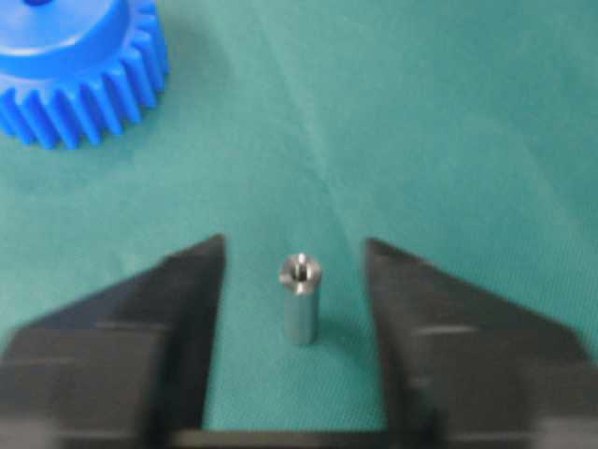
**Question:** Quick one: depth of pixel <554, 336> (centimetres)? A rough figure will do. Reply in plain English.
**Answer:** The camera is separated from pixel <554, 336> by 9 cm.

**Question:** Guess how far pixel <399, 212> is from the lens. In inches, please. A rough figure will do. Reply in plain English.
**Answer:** The depth of pixel <399, 212> is 9 in.

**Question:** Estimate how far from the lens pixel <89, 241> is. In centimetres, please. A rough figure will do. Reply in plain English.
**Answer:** Relative to the camera, pixel <89, 241> sits at a depth of 22 cm.

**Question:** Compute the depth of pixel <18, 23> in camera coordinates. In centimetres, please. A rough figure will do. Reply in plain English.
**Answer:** The camera is separated from pixel <18, 23> by 22 cm.

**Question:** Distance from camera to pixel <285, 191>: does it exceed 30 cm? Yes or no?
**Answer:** No.

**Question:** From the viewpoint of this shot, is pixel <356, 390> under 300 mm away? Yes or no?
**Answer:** Yes.

